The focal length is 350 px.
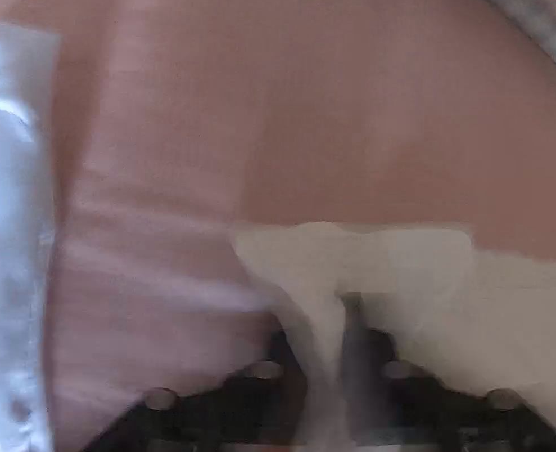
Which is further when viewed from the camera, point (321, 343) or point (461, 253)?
point (461, 253)

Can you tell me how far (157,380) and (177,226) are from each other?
0.180ft

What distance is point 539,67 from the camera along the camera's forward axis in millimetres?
232

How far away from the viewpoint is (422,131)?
167mm

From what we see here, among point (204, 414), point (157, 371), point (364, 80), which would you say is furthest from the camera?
point (364, 80)

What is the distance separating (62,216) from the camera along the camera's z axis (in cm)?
9.7

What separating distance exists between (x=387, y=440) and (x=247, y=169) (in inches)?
4.18

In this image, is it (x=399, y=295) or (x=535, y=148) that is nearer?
(x=399, y=295)

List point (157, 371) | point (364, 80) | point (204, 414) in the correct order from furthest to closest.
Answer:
1. point (364, 80)
2. point (157, 371)
3. point (204, 414)

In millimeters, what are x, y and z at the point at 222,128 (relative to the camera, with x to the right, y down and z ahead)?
(-23, -38, 134)

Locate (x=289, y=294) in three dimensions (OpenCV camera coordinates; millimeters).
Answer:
(4, 25, 126)

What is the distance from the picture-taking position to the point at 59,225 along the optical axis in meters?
0.096

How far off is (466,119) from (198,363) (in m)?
0.193

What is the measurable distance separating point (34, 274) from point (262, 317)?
0.082 meters

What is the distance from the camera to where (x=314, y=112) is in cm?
14.8

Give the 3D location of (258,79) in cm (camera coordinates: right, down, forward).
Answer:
(-1.0, -6.3, 14.2)

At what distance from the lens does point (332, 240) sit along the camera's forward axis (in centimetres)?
14.0

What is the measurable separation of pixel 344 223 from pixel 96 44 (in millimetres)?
129

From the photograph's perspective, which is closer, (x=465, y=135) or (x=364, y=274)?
(x=364, y=274)

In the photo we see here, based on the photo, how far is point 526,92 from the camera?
0.702ft

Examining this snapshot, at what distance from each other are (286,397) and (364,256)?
7.2 cm

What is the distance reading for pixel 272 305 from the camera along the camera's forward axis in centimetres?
12.7

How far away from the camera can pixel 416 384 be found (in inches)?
3.27
